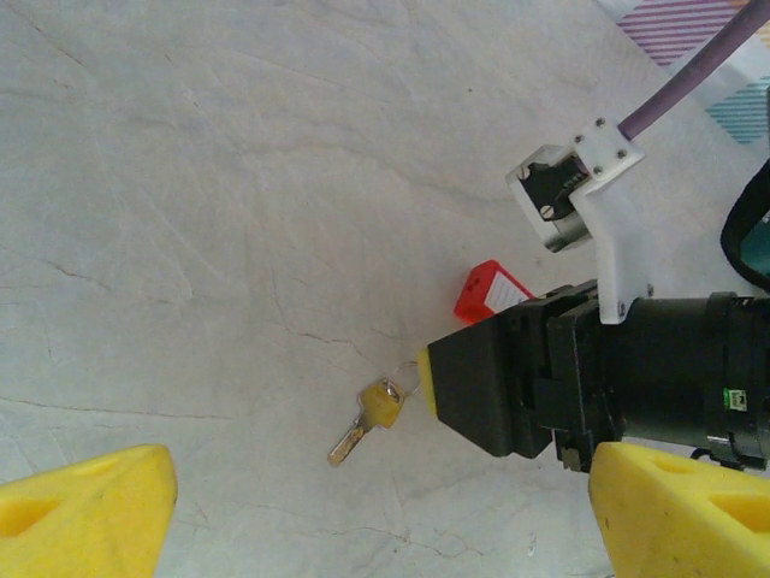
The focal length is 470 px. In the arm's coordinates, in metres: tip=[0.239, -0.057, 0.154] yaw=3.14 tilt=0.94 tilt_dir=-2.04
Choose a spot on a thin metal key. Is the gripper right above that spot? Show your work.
Thin metal key: pixel (380, 402)
Where the gripper would land: (213, 467)
Error right in the picture: about 0.082 m
Error up in the picture: about 0.032 m
Picture right, in the arm's axes = (cos(yaw), sin(yaw)) = (cos(3.14), sin(3.14)) = (-1.000, 0.002)
Picture up, in the arm's axes = (-sin(yaw), cos(yaw)) = (-0.002, -1.000)
Move = error right * picture right + error up * picture up = 0.082 * (-1.000, 0.002) + 0.032 * (-0.002, -1.000) = (-0.082, -0.032) m
New position = tip + move = (0.239, -0.057) + (-0.082, -0.032) = (0.157, -0.089) m
Length of the move = sqrt((-0.082)^2 + (-0.032)^2) = 0.088 m
Lined up (within 0.02 m)? 0.088 >= 0.02, so no
